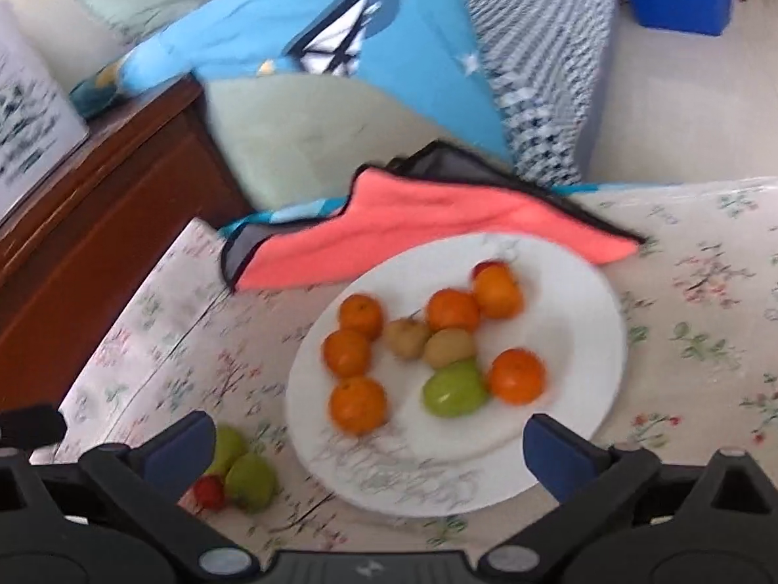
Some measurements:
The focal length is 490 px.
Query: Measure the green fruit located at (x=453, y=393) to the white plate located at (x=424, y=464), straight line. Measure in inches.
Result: About 1.6 inches apart.
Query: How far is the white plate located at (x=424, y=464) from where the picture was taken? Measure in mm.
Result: That's 243 millimetres.
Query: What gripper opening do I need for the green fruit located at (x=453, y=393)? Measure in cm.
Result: Probably around 3.4 centimetres.
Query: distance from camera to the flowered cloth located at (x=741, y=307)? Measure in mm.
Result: 231 millimetres or so.
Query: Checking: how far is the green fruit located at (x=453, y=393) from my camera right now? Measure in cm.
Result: The camera is 24.6 centimetres from the green fruit located at (x=453, y=393).
